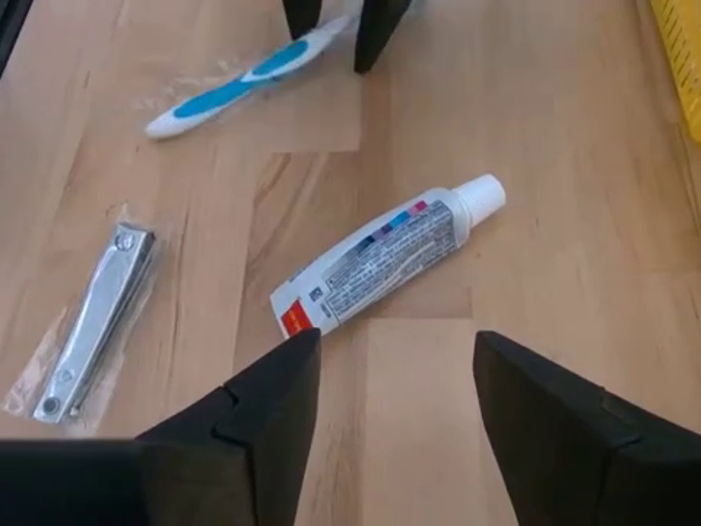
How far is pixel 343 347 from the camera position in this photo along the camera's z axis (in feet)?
0.599

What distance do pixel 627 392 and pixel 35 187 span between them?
0.879 feet

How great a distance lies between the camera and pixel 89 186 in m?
0.224

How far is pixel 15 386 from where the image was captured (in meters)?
0.190

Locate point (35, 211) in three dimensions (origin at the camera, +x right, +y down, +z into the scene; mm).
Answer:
(-145, -24, 222)

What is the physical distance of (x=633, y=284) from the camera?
0.593 ft

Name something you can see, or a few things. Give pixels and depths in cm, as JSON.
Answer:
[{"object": "white toothpaste tube", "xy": [381, 254], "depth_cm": 17.2}, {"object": "toothbrush", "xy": [209, 103], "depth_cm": 22.9}, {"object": "wrapped metal nail clipper", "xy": [91, 322], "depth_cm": 18.6}]

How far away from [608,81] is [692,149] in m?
0.049

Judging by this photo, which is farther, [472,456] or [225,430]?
[472,456]

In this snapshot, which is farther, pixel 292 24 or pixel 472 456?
pixel 292 24

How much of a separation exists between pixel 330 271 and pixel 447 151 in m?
0.082

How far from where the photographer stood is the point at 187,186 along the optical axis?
0.219 m

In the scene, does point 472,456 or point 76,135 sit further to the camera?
point 76,135

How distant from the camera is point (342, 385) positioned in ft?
0.580

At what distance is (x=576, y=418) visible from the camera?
0.066 m

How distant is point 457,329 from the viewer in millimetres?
181

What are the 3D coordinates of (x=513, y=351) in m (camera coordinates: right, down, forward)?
(0.032, 0.017, 0.092)

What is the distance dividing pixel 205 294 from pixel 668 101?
223 mm
